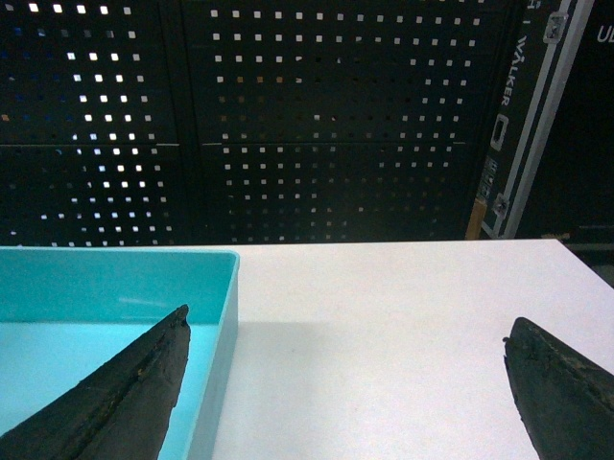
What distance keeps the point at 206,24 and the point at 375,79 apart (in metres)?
0.324

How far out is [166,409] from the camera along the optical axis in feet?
0.294

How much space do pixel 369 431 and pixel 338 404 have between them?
38mm

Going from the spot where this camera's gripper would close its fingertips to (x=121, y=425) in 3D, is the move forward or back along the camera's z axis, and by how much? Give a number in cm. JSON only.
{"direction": "back", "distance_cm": 3.0}

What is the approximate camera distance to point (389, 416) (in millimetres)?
356

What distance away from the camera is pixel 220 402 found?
0.342 metres

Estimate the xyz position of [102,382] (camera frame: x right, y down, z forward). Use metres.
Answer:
(-0.040, 0.028, 0.072)

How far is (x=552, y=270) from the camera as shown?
56.1cm

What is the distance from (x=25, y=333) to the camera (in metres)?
0.427

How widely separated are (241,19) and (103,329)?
556 millimetres

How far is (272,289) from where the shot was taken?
50.5cm

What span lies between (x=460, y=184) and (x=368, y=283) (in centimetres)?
47.5

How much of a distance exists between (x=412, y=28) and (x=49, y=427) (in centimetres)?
79.9

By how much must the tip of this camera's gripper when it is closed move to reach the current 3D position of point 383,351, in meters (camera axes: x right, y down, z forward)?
(0.067, 0.102, 0.319)

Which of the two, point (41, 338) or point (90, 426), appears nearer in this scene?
point (90, 426)

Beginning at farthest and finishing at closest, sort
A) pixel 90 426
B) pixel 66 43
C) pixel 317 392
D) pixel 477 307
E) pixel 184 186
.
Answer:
pixel 184 186 > pixel 66 43 > pixel 477 307 > pixel 317 392 > pixel 90 426

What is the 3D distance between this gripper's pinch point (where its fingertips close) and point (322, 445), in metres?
0.279

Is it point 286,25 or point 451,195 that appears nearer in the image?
point 286,25

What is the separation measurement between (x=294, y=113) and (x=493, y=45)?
406 mm

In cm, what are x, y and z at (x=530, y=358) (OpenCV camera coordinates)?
(5.1, 2.9, 9.0)

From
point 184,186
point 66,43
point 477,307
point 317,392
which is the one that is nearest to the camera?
point 317,392

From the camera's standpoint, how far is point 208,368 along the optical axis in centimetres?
27.4

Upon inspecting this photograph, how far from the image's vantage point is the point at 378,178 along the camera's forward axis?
850 millimetres

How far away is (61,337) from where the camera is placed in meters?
0.423

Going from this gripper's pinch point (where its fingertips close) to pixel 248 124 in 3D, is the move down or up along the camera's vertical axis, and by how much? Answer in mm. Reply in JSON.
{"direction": "up", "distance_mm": 251}

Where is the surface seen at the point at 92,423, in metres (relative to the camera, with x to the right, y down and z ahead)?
(-0.037, 0.031, 0.064)

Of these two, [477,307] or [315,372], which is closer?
[315,372]
